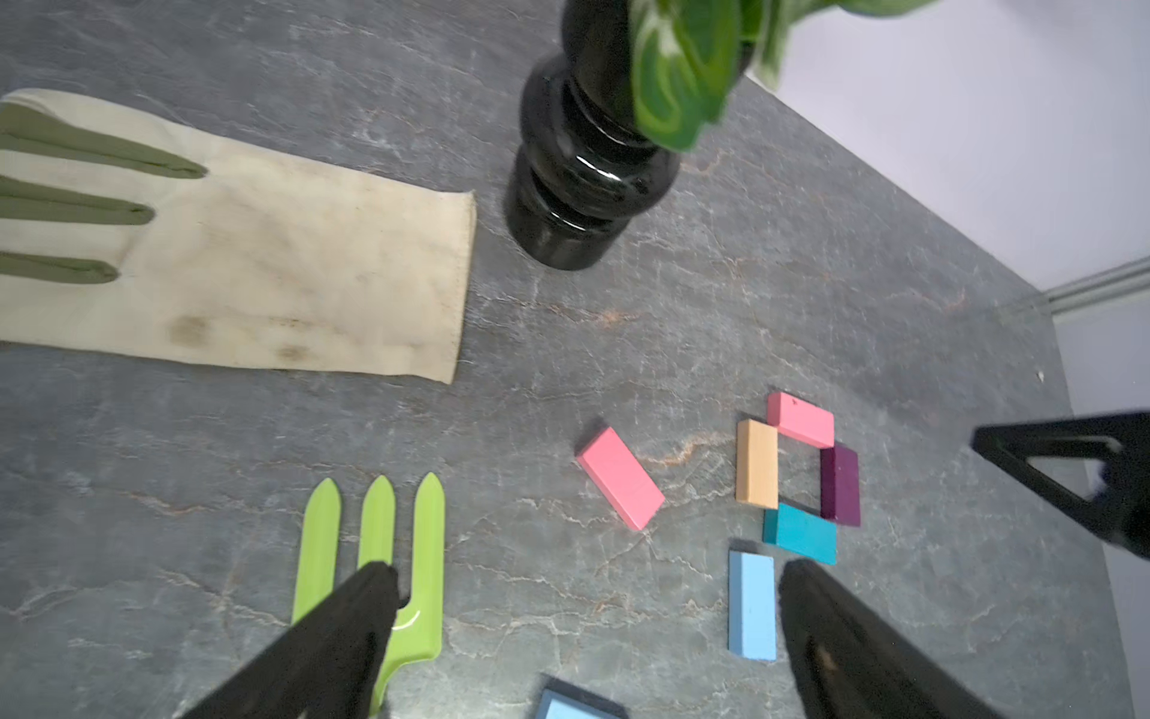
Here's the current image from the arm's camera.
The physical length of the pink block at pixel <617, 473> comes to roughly 61 mm.
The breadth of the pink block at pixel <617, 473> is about 31 mm.
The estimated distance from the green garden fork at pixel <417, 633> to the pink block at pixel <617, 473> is 139 mm.
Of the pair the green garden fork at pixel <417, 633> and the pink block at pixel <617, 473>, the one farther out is the pink block.
